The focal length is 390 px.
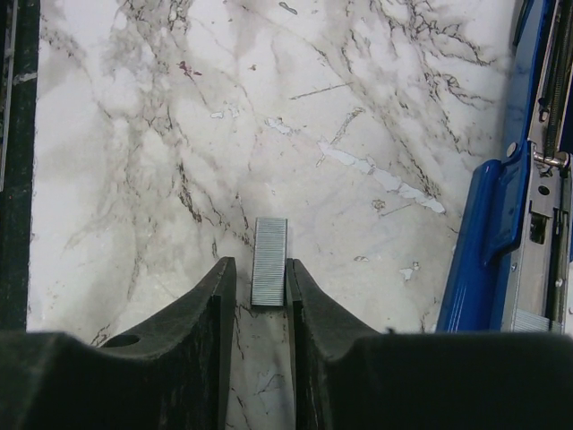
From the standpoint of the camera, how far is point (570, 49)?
16.6cm

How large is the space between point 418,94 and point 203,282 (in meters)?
0.14

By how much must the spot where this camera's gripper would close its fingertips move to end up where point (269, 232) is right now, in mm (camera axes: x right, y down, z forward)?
(2, -13, 6)

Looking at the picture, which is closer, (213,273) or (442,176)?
(213,273)

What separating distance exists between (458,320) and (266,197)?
0.288 feet

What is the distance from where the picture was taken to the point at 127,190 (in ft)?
0.55

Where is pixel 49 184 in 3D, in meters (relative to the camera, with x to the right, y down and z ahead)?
(-0.105, -0.013, 0.168)

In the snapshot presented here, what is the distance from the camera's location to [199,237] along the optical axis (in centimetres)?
15.9

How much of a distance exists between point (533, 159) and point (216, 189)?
12.3 centimetres

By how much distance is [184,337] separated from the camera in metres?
0.07

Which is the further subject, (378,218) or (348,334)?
(378,218)

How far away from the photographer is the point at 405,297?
0.493ft

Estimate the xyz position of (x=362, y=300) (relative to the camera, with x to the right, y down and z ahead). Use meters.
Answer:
(0.029, 0.033, 0.150)

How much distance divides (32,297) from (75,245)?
2.5 centimetres

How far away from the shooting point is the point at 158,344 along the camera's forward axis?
0.07m

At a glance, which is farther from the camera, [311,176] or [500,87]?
[500,87]

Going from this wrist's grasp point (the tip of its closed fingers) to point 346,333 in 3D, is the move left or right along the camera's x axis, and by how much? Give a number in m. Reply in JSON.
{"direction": "right", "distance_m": 0.021}

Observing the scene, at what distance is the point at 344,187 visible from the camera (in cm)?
16.9

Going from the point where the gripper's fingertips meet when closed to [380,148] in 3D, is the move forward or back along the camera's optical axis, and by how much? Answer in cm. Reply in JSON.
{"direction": "forward", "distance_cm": 2.8}

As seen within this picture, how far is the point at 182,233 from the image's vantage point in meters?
0.16

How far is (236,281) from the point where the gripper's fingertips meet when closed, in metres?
0.01

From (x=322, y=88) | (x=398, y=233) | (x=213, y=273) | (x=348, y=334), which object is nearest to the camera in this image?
(x=348, y=334)

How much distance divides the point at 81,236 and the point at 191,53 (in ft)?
0.35

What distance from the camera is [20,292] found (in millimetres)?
153

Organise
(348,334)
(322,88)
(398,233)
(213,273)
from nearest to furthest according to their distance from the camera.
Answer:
1. (348,334)
2. (213,273)
3. (398,233)
4. (322,88)

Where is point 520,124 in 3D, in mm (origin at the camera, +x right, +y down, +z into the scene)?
(92, -36, 153)
